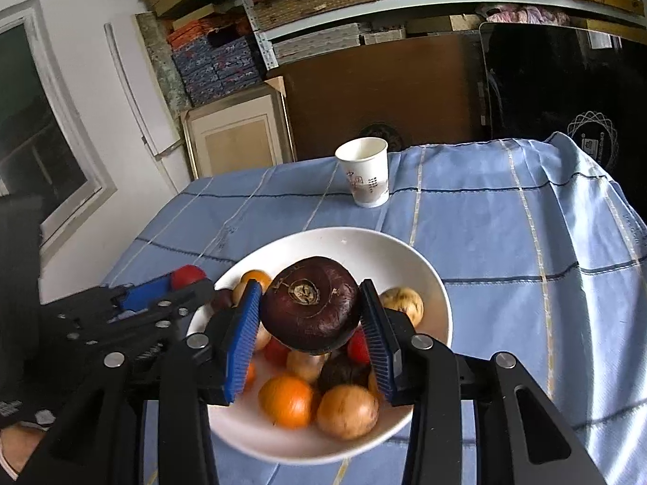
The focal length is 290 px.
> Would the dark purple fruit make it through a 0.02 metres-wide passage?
no
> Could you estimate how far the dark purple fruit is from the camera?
0.108 metres
